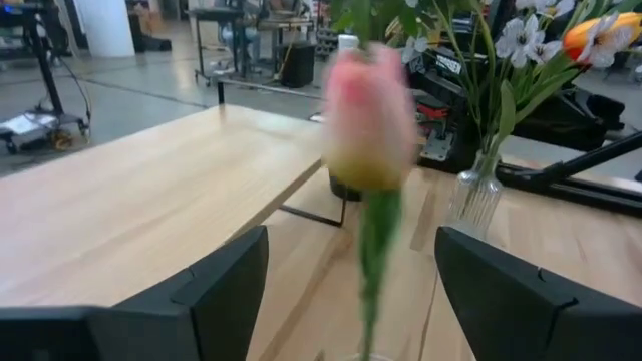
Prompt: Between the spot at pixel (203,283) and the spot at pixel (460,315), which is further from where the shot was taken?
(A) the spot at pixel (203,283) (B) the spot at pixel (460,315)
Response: B

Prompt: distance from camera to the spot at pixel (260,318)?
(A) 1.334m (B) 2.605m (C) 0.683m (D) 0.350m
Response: D

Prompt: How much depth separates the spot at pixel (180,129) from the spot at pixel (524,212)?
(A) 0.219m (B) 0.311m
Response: A

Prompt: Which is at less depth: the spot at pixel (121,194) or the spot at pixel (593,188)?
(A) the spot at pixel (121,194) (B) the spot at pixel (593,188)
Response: A

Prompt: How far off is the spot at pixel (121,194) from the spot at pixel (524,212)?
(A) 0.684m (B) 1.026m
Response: A

